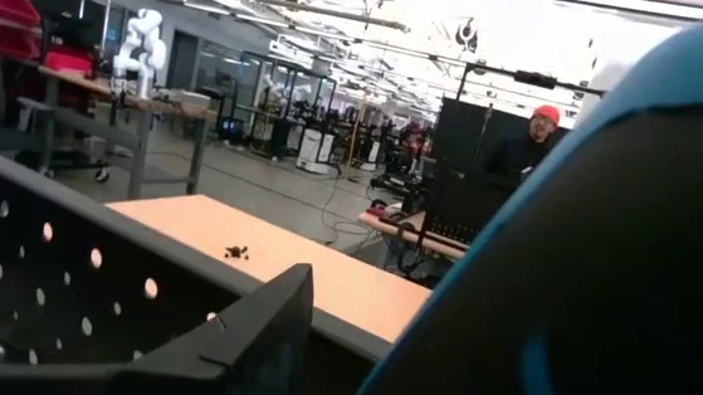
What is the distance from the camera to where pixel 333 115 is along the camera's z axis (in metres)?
4.959

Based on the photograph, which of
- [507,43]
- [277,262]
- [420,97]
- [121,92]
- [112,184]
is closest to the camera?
[277,262]

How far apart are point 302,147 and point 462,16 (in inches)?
91.63

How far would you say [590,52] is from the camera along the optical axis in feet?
12.847

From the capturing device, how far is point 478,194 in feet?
8.134

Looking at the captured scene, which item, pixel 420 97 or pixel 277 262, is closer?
pixel 277 262

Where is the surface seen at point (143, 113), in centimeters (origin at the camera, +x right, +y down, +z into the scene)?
(-145.2, -58.4, 291.5)

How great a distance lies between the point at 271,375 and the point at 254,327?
11mm

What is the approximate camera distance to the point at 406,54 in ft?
15.332

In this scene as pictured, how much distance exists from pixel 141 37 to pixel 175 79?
2040mm

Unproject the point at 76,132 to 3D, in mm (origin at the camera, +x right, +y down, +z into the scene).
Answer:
(-2345, -549, 3553)

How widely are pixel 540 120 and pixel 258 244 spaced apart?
199.3 centimetres

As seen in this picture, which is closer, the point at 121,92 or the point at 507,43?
the point at 121,92

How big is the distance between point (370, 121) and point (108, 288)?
4873 mm

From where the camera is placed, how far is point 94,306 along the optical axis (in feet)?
0.425

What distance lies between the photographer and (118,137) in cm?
307.1

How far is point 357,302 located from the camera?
1089 millimetres

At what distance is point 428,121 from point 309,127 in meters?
1.423

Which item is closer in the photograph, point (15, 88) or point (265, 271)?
point (265, 271)

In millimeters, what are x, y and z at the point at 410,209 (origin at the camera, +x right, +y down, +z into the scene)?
(407, 84, 2779)

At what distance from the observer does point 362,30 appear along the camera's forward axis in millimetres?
4771

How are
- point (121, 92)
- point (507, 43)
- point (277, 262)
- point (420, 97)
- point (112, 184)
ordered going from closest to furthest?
1. point (277, 262)
2. point (121, 92)
3. point (112, 184)
4. point (507, 43)
5. point (420, 97)

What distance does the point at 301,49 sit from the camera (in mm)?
4946
